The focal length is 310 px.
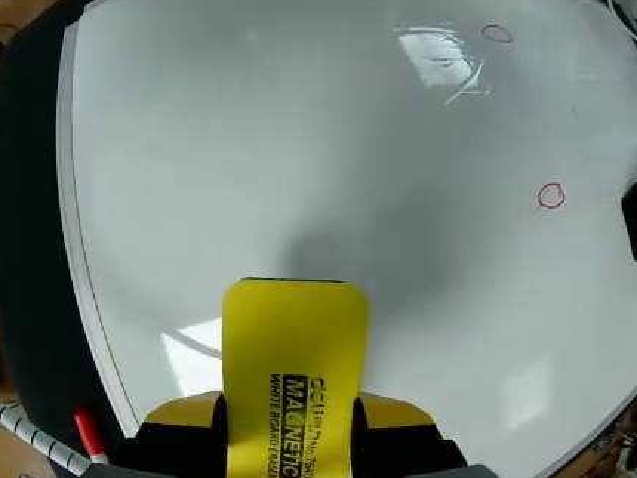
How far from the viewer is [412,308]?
18.3 cm

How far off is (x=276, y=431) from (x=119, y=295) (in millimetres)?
145

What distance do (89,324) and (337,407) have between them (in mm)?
181

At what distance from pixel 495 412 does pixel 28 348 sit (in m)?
0.379

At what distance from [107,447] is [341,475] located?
20.6 cm

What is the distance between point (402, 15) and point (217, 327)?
0.892 feet

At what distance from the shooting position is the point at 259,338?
0.091m

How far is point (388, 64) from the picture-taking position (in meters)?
0.195

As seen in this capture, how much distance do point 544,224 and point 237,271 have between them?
226mm

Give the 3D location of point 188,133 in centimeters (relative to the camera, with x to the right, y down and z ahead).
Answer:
(-8.2, -7.0, 18.2)

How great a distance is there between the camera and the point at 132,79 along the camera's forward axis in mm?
182

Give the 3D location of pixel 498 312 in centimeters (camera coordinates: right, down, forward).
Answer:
(12.6, 4.8, 18.7)

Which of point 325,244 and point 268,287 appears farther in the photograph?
point 325,244

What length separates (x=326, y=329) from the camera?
0.094m

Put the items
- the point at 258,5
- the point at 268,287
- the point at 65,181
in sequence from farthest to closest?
the point at 258,5 > the point at 65,181 > the point at 268,287

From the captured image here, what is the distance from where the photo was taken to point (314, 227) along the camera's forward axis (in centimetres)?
18.2

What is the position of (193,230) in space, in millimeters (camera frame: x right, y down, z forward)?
(-75, -6, 177)

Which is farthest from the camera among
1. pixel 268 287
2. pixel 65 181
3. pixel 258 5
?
pixel 258 5

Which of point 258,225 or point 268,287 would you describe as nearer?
point 268,287

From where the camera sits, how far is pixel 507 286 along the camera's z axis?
189 millimetres

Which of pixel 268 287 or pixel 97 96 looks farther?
pixel 97 96

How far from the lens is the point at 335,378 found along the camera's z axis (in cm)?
9.2

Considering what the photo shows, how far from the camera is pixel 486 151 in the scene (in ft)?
0.641
